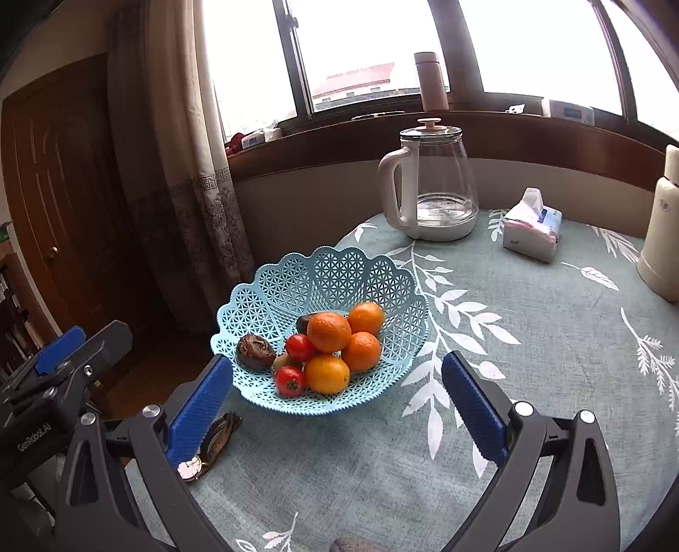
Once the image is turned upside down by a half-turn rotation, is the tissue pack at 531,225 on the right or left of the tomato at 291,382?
Left.
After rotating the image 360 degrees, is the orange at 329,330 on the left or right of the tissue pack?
Left.
